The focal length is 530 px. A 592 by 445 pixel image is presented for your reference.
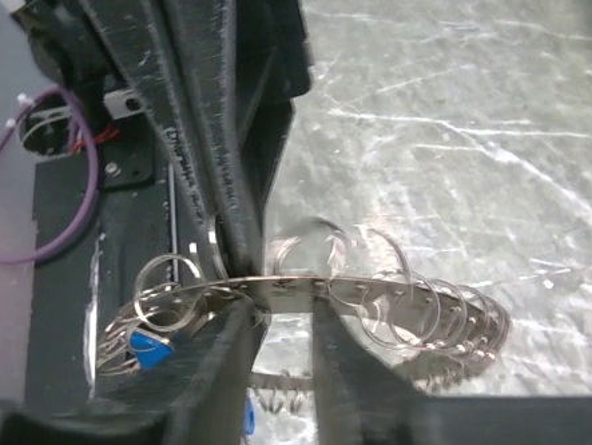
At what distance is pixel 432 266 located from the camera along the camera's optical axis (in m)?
0.417

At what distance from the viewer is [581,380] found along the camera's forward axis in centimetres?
36.2

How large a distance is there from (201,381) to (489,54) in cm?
51.7

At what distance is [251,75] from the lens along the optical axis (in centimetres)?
17.2

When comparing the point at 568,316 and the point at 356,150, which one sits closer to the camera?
the point at 568,316

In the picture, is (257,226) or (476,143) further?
(476,143)

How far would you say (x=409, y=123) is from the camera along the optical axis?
0.489 meters

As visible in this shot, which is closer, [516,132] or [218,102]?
[218,102]

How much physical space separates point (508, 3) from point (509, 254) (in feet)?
0.969

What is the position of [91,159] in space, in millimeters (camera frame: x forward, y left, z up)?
(481, 186, 57)

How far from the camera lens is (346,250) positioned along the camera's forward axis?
1.415 ft

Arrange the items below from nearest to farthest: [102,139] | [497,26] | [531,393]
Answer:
1. [531,393]
2. [102,139]
3. [497,26]

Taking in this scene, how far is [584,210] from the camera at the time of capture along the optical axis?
427 millimetres

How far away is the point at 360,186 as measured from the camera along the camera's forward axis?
0.460 m

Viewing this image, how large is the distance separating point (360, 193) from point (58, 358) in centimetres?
28.0

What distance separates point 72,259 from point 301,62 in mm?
333

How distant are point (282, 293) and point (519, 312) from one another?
0.980 feet

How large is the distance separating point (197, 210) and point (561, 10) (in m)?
0.541

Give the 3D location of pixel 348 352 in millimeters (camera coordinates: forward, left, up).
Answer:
(100, -10, -25)

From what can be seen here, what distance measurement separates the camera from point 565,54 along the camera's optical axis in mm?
512

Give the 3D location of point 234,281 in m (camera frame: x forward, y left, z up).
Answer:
(0.146, 0.017, -0.016)

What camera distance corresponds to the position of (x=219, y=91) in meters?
0.140

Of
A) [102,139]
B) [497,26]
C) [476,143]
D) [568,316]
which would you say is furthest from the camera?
[497,26]
